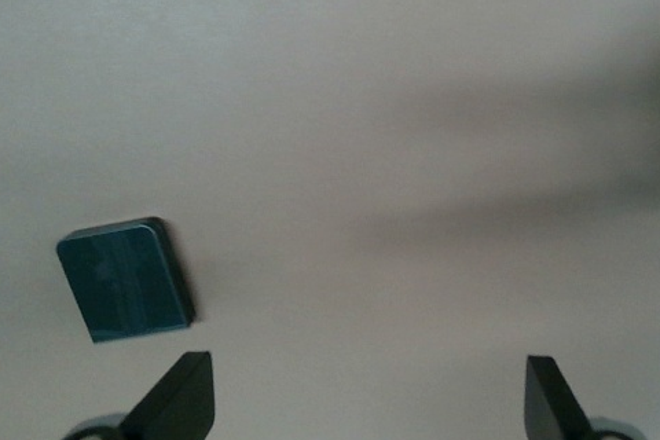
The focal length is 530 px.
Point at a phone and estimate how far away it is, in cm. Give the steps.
Pixel: (125, 278)
Edge pixels: (106, 225), (147, 334)
Size in pixels = sqrt((147 - 106)^2 + (334 - 225)^2) = 116 px
True size: about 8.4 cm
Distance = focal length * true size / size in pixels = 530 * 8.4 / 116 = 38.4 cm
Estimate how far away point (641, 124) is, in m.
0.359
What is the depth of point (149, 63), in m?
0.344
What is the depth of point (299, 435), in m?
0.425
